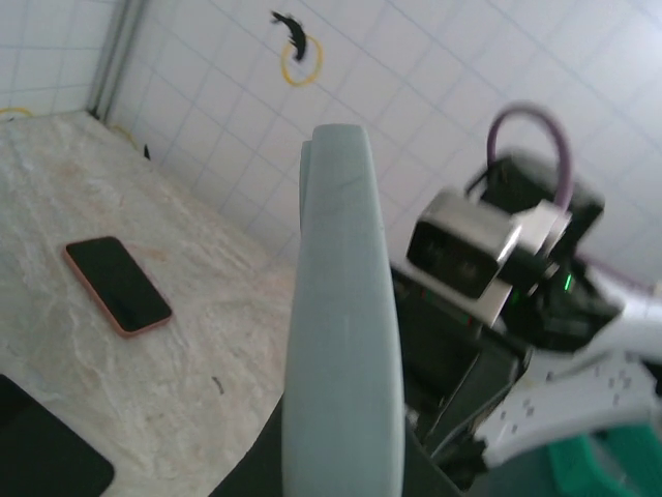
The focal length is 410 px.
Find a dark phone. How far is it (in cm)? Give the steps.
Pixel: (104, 266)
Edge pixels: (94, 299), (139, 267)
Span in the image = √((139 − 94)² + (299 − 267)²) = 55 px
Physical span ≈ 7.2 cm
Depth = focal length × physical span ÷ span in the image = 410 × 7.2 ÷ 55 = 53.7 cm
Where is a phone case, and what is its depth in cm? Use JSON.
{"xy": [69, 261], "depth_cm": 49.0}
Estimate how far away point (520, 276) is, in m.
0.181
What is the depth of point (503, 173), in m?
0.250
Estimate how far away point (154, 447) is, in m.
0.407
